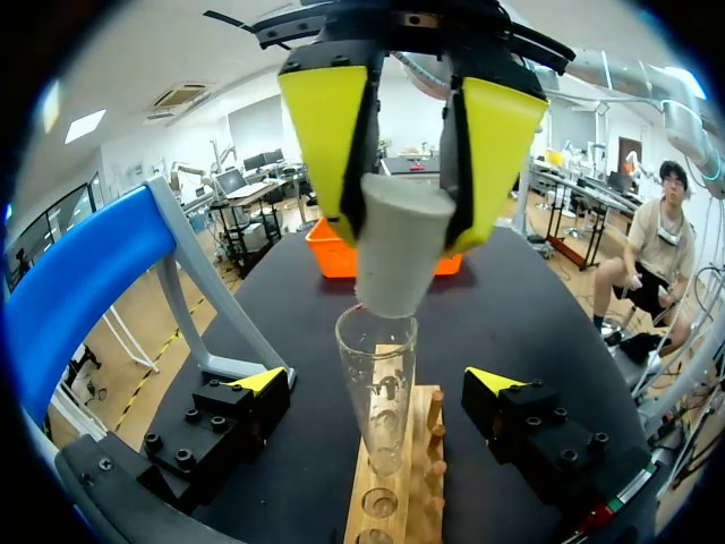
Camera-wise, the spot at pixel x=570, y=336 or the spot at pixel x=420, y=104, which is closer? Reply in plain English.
I'd say the spot at pixel x=570, y=336.
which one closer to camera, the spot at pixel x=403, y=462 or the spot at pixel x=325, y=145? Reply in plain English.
It looks like the spot at pixel x=325, y=145 is nearer.
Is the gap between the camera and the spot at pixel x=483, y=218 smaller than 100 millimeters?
yes
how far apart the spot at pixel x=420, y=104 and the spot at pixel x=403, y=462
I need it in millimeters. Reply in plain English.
Just about 5350 millimeters.
